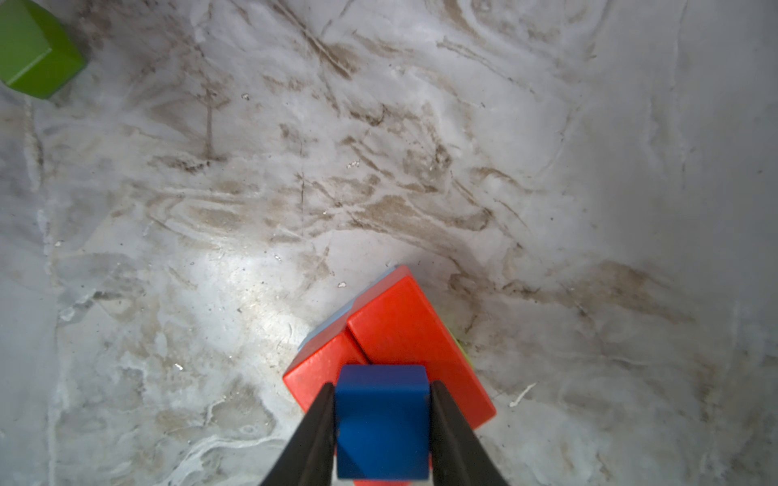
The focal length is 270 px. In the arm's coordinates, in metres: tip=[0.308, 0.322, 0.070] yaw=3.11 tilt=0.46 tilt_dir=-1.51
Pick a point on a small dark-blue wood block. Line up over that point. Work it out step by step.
Small dark-blue wood block: pixel (382, 420)
Where the gripper would land: (379, 395)
Error right in the image ≈ 0.001 m
Error up in the image ≈ -0.001 m
Image right, in the arm's axes = (cos(yaw), sin(yaw)) = (cos(3.11), sin(3.11)) = (-1.000, 0.032)
Image up, in the arm's axes = (-sin(yaw), cos(yaw)) = (-0.032, -1.000)
Move = error right × image right + error up × image up = 0.001 × (-1.000, 0.032) + (-0.001) × (-0.032, -1.000) = (-0.001, 0.001) m
Target = tip + move = (0.308, 0.322) + (-0.001, 0.001) = (0.307, 0.323) m
Length of the move = √((-0.001)² + 0.001²) = 0.001 m
Lined up to begin with (within 0.02 m)? 0.001 < 0.02, so yes
